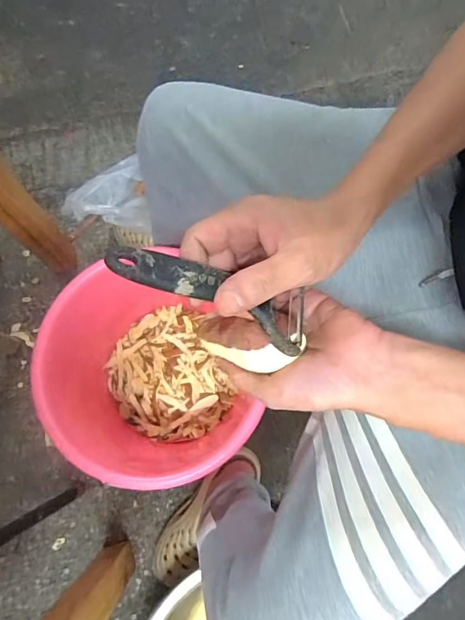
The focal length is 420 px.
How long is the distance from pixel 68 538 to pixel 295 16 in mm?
1467

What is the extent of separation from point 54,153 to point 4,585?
99.6 centimetres

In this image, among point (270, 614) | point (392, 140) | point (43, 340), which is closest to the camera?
point (392, 140)

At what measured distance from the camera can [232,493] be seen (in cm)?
70.5

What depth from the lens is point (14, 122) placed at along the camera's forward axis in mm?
1115

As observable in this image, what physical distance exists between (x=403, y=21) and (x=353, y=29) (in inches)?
5.69

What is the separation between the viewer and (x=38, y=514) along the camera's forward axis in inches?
27.74

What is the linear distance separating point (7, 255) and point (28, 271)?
0.07 meters

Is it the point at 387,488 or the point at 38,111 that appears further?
the point at 38,111

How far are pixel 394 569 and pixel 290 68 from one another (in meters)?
1.19

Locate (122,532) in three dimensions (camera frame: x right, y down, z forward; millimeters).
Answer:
(-227, 460, 876)

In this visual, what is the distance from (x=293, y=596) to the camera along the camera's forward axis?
374mm

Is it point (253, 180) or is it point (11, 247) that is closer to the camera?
point (253, 180)

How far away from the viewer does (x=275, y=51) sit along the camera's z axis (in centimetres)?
115.5

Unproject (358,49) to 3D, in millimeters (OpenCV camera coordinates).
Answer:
(360, -747, 1175)

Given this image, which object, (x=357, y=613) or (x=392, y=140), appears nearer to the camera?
(x=392, y=140)

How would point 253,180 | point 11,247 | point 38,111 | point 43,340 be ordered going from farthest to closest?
point 38,111 > point 11,247 > point 43,340 > point 253,180

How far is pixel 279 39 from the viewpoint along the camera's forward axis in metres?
1.17

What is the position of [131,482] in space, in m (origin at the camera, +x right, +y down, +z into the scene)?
(-0.139, 0.235, 0.577)

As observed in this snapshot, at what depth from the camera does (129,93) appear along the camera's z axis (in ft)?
3.75

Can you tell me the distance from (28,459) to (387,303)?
2.793 ft

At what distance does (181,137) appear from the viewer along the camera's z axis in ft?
1.62

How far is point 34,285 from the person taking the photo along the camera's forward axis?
992mm
